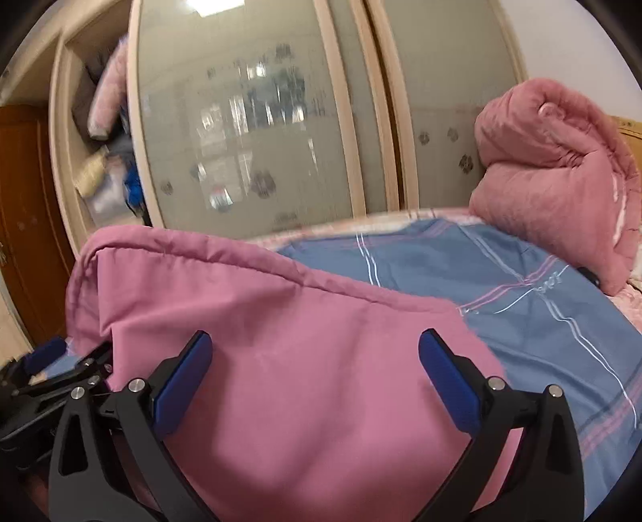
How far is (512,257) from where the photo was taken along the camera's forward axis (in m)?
0.44

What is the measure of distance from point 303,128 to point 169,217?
597 mm

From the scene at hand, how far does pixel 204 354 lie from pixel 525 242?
654mm

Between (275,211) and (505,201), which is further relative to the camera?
(275,211)

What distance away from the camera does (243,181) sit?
809 millimetres

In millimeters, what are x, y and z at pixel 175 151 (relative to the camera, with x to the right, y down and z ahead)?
(-514, -397, 726)

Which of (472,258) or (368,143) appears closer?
(472,258)

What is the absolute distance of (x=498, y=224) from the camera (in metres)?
0.59

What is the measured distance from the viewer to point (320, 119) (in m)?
0.75

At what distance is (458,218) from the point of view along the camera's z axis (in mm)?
709

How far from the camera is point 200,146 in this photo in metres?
0.73

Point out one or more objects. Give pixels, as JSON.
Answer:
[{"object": "rolled salmon-pink quilt", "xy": [562, 169]}]

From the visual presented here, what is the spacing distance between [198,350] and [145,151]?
963 mm

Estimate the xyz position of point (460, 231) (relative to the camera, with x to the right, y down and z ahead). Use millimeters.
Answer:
(400, -84, 608)

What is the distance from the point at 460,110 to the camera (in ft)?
2.46

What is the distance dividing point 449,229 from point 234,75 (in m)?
0.87

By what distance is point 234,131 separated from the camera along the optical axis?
28.81 inches

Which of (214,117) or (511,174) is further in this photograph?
(214,117)
